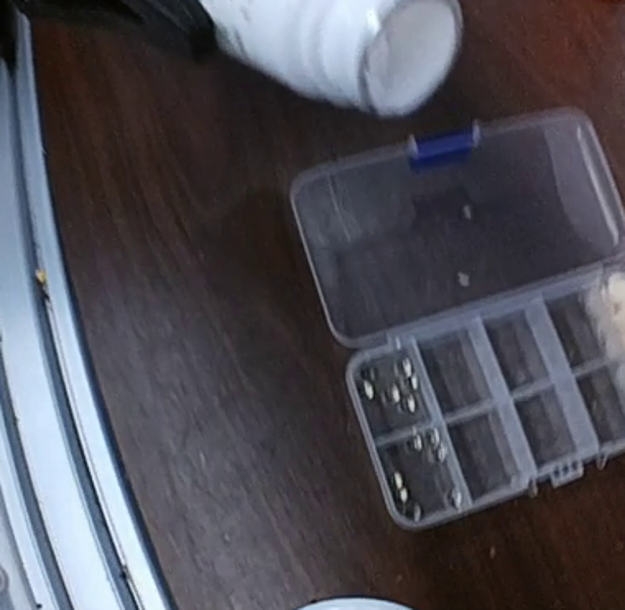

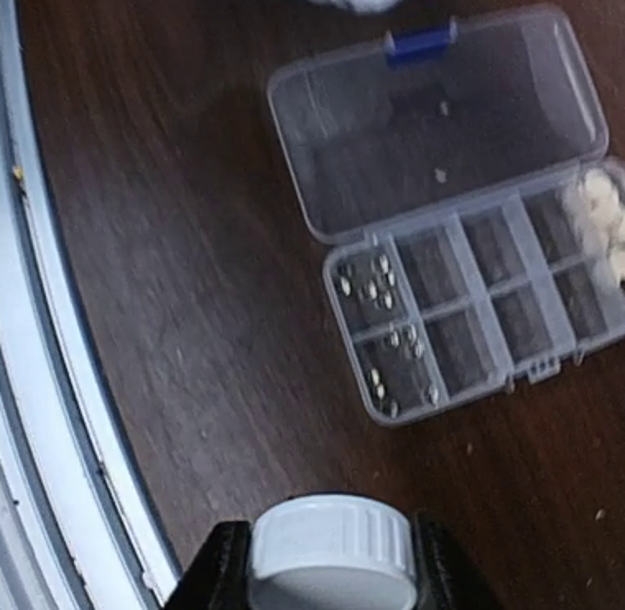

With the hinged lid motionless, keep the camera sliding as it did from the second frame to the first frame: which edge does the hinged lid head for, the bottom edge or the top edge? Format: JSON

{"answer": "the bottom edge"}

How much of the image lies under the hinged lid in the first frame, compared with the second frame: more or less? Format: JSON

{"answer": "less"}

